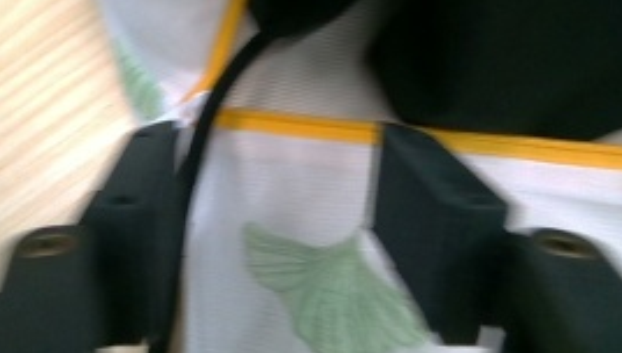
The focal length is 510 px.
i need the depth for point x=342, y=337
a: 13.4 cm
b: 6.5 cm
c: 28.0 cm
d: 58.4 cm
a

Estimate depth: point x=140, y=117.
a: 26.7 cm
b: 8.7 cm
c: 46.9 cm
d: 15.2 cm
d

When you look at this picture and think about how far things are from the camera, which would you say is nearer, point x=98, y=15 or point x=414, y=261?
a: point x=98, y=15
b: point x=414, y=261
b

